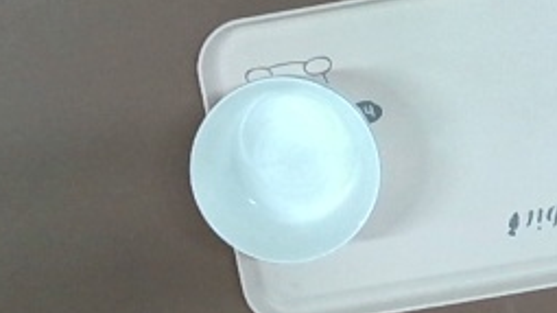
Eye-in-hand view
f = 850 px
What's the range from the camera to the white bowl?
[1] 478 cm
[2] 57 cm
[3] 235 cm
[4] 116 cm
2

How wide should I open the fingers to get around the white bowl?
[1] 12 cm
[2] 20 cm
[3] 34 cm
[4] 7 cm
1

Camera-to-tray range?
[1] 27 cm
[2] 58 cm
2

